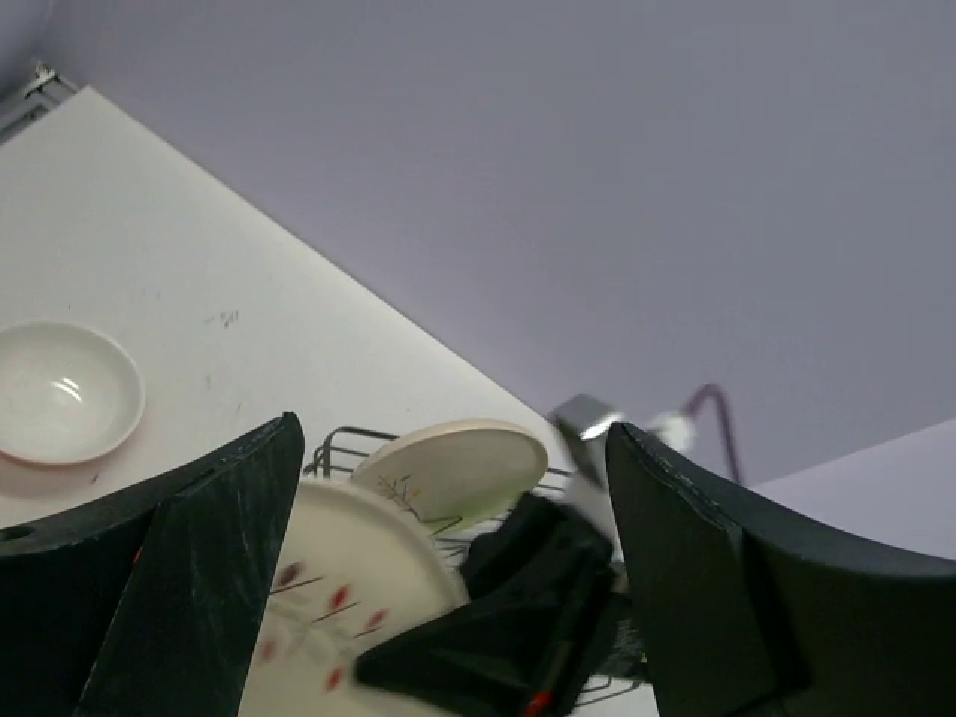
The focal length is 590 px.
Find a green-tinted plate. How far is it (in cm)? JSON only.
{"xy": [456, 466], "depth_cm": 56.4}
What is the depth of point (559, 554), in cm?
27.5
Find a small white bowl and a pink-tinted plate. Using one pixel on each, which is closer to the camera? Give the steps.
Small white bowl: at (63, 392), depth ≈ 47.1 cm
Pink-tinted plate: at (336, 575), depth ≈ 24.8 cm
Depths: 24.8 < 47.1
Answer: pink-tinted plate
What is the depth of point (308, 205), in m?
0.718
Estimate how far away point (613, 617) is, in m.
0.274
